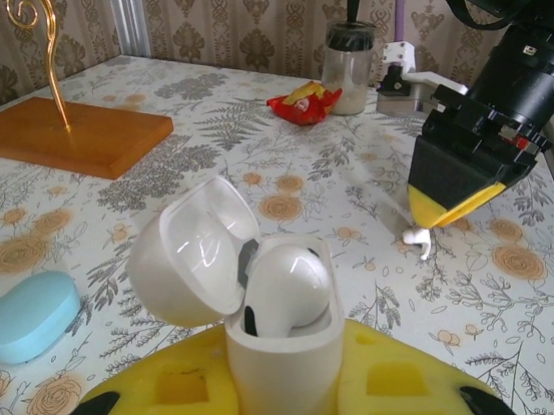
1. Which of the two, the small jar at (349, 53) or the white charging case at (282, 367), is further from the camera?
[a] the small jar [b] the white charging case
a
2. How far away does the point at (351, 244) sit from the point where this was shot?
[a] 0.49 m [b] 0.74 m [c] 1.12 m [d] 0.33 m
d
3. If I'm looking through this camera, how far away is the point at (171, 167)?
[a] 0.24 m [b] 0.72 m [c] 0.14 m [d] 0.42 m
d
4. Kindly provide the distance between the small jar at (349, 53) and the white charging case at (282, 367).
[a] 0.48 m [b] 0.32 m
a
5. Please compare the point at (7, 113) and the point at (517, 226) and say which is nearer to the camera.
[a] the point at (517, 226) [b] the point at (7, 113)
a
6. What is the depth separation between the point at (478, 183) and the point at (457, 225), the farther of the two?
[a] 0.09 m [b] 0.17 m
a
